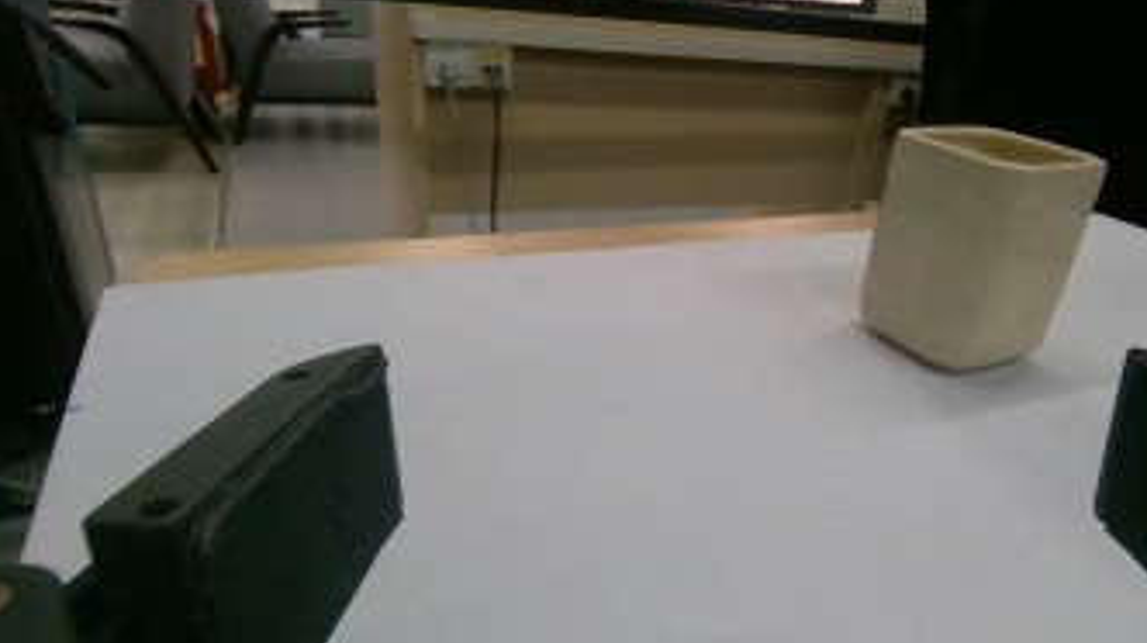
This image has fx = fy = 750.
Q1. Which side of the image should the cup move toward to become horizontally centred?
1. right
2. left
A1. 2

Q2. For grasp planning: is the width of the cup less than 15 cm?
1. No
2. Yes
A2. 2

